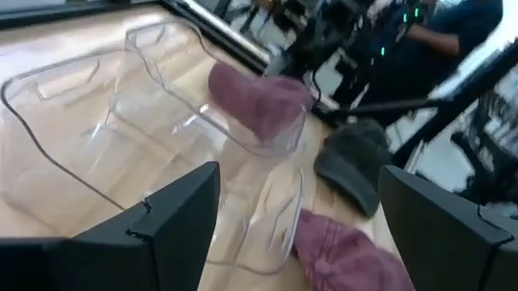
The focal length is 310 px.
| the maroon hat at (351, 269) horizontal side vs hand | right |
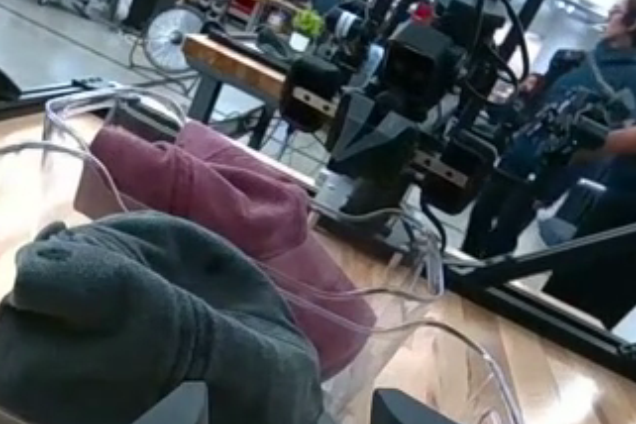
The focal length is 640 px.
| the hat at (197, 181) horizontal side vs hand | left |
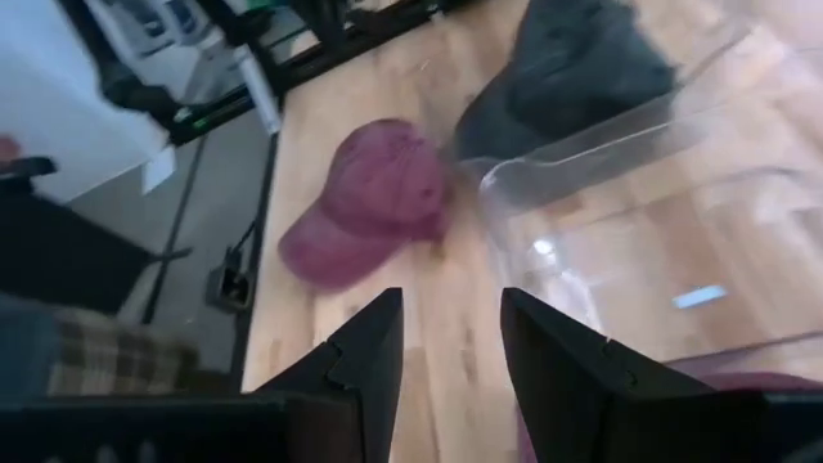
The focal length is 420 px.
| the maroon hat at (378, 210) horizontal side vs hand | left |
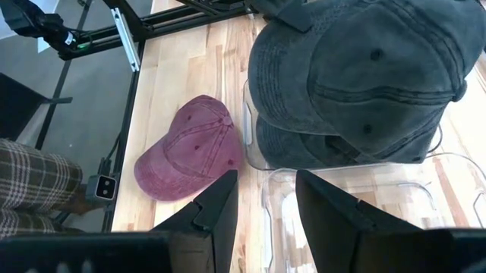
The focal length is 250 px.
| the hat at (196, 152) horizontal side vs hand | left |
